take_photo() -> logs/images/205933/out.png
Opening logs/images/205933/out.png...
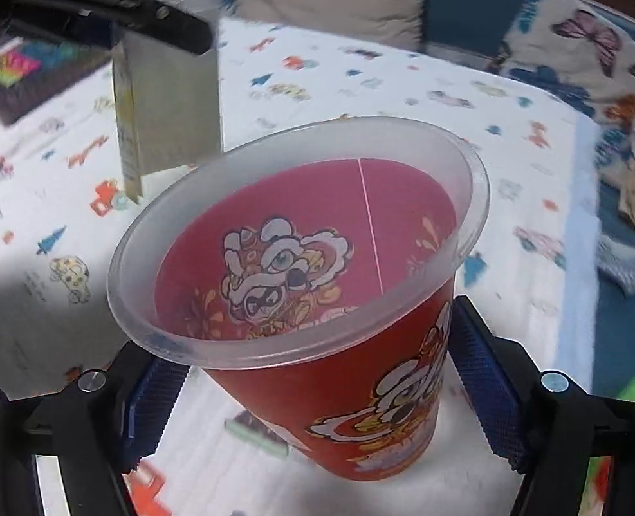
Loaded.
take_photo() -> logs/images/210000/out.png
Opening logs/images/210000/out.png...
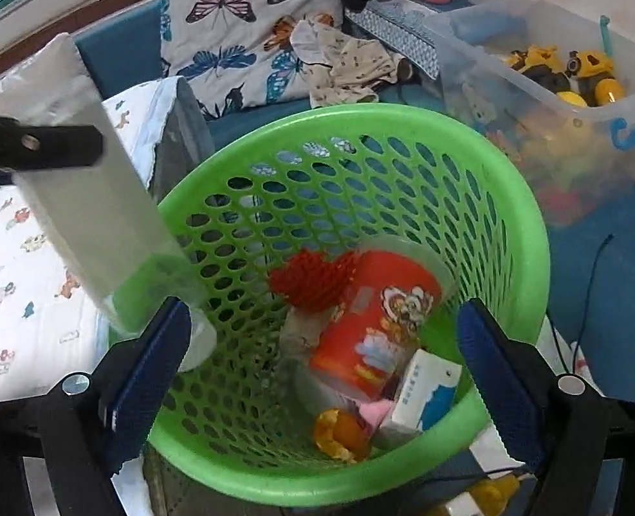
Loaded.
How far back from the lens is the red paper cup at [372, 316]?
282 millimetres.
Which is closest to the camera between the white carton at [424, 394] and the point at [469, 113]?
The white carton at [424, 394], it seems.
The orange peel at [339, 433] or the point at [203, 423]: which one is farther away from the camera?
Probably the orange peel at [339, 433].
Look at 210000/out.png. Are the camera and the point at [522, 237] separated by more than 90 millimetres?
Yes.
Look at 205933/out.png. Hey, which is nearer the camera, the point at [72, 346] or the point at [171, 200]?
Closer: the point at [171, 200]
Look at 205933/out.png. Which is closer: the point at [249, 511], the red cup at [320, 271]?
Should be the red cup at [320, 271].
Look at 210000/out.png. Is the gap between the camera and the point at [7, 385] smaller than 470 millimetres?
Yes.
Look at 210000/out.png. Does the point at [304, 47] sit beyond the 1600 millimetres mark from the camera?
No.
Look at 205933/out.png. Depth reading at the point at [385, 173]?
I'd say 119 millimetres.
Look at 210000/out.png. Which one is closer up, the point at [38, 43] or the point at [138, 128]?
That would be the point at [138, 128].
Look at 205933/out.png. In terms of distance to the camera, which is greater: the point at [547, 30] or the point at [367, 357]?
The point at [547, 30] is farther.
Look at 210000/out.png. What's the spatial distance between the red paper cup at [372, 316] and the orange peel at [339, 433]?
Estimated: 94 millimetres.
